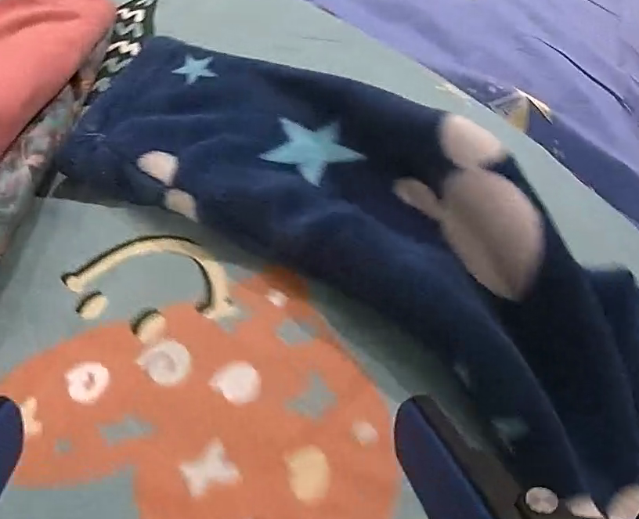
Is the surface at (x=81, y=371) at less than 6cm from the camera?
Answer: No.
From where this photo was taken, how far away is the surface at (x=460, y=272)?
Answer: Around 18.4cm.
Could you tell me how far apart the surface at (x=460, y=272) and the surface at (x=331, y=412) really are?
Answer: Around 7.4cm.
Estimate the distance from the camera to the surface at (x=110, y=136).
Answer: Around 21.8cm.
